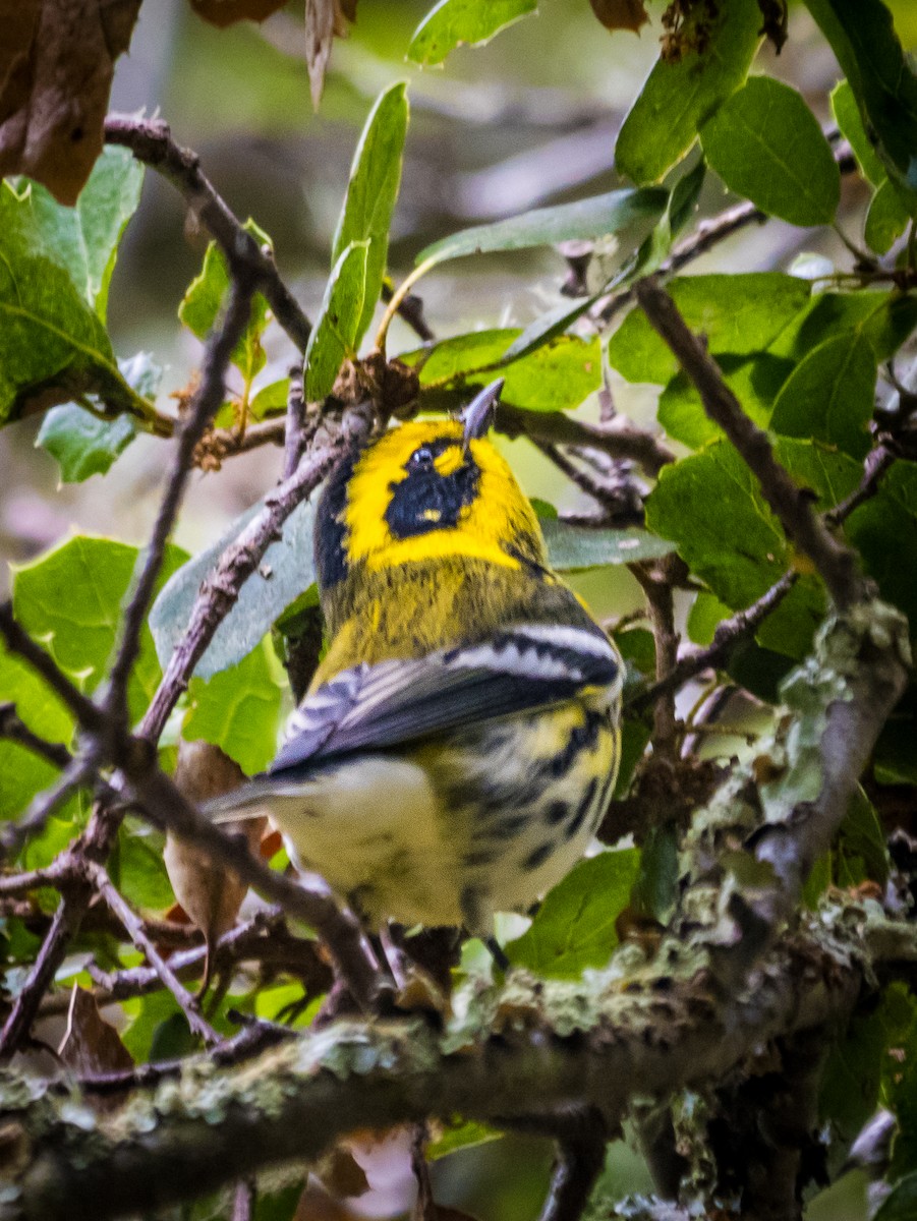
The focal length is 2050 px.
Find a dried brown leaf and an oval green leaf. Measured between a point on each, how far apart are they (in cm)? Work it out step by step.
Dried brown leaf: at (194, 863), depth ≈ 29.8 cm
Oval green leaf: at (375, 193), depth ≈ 30.8 cm
Gap in the image plane ≈ 10.3 cm
Depth gap = 30.8 − 29.8 = 1.0 cm
Total distance = √(gap in the image plane² + depth gap²) = √(10.3² + 1.0²) = 10.3 cm
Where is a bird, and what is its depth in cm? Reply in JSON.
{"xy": [440, 694], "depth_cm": 30.7}
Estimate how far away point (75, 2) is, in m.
0.270
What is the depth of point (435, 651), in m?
0.324
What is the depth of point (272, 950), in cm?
32.2
